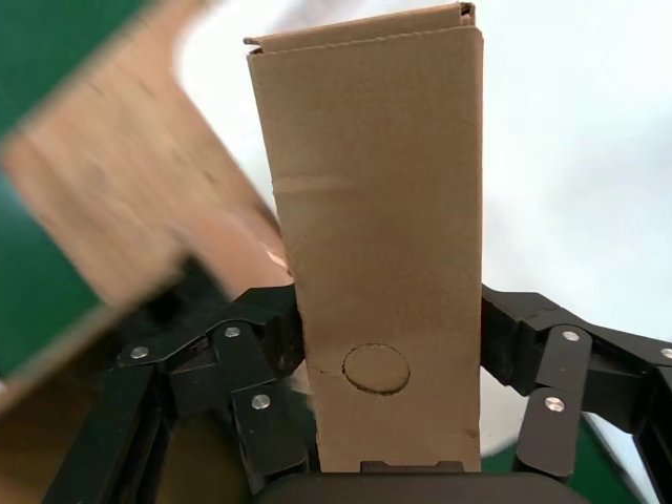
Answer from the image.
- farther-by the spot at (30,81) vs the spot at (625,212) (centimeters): 21
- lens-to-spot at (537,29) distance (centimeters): 41
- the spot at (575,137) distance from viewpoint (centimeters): 43
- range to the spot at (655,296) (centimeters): 43
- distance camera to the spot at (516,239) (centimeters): 44
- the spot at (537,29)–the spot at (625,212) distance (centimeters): 19
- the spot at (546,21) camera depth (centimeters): 41
